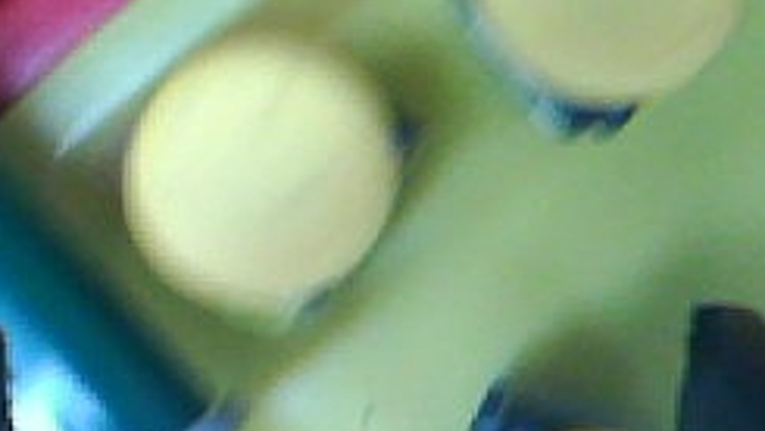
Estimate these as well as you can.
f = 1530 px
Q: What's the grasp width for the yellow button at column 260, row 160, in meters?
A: 0.038 meters.
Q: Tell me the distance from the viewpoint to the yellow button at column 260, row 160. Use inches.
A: 8.5 inches.
